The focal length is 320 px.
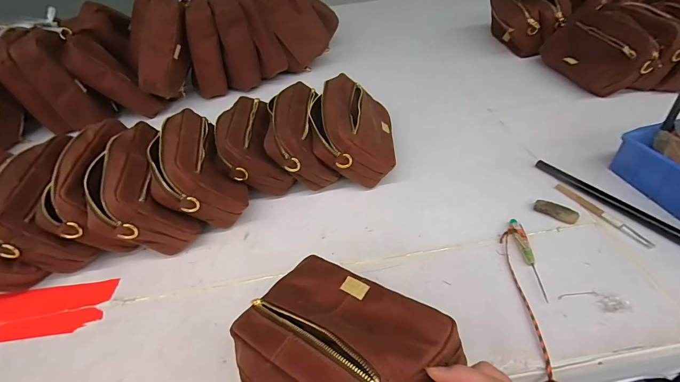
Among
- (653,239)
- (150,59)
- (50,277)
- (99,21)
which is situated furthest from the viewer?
(99,21)

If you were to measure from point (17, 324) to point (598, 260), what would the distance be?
71.9 cm

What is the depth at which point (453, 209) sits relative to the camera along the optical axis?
0.48m

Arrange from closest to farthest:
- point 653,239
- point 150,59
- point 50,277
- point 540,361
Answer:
point 540,361, point 653,239, point 50,277, point 150,59

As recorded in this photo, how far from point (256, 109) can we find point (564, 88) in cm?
65.1

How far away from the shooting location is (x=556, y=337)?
0.33 m

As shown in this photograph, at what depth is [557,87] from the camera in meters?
0.71

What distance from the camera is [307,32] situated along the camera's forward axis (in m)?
0.83

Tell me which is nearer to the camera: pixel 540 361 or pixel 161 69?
pixel 540 361

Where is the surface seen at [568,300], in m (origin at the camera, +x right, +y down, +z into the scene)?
(0.254, 0.121, 0.360)

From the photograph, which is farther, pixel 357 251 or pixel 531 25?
pixel 531 25

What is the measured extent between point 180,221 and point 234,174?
9.6 cm

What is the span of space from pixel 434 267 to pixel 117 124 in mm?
512

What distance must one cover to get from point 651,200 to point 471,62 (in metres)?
0.57

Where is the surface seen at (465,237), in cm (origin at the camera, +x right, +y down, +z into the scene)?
(16.8, 6.2, 43.6)

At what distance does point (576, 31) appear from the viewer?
720mm

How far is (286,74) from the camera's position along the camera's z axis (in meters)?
0.83

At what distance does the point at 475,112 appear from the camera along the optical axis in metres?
0.68

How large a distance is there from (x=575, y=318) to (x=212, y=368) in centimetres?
39.2

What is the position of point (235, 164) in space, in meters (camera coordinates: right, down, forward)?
(-0.149, -0.038, 0.464)

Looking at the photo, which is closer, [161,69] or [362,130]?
[362,130]

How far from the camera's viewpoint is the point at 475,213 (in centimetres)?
47.1

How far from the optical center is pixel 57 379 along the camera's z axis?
34.7 cm
